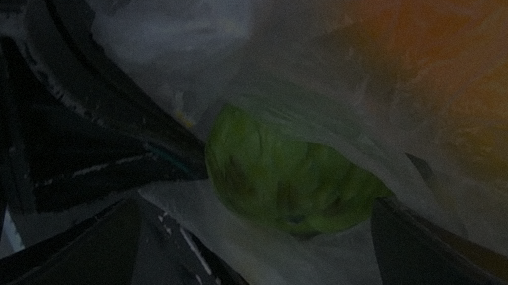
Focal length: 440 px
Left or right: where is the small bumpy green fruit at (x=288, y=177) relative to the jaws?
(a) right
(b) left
a
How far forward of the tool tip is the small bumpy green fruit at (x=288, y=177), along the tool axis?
11 mm
